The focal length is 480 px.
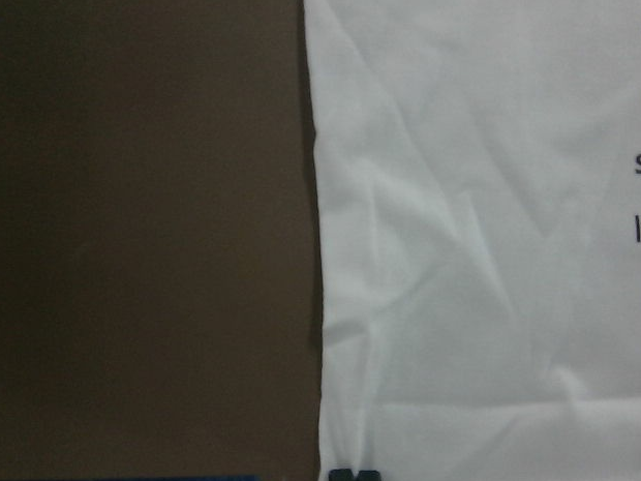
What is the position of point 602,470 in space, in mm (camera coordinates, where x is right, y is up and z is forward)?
(91, -74, 153)

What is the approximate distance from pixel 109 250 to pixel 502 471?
0.472ft

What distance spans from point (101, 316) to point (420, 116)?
118 millimetres

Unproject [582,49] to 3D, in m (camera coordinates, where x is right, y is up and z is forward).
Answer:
(0.083, 0.061, 0.152)

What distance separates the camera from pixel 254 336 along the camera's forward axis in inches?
6.02

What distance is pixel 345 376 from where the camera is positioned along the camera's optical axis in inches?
6.07

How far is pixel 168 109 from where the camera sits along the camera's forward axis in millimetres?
150

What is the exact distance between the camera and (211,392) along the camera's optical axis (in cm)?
15.3

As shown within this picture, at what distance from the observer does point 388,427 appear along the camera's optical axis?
156 millimetres

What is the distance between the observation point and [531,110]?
0.153 m

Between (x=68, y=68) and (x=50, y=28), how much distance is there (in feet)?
0.045

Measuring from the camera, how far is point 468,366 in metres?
0.154

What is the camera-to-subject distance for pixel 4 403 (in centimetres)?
15.0

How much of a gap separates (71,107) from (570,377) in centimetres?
17.9

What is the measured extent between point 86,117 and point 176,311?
0.219 ft

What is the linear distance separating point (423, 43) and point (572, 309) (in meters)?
0.097

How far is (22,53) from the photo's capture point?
14.8 centimetres

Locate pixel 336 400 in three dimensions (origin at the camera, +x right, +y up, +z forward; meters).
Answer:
(0.005, -0.051, 0.154)
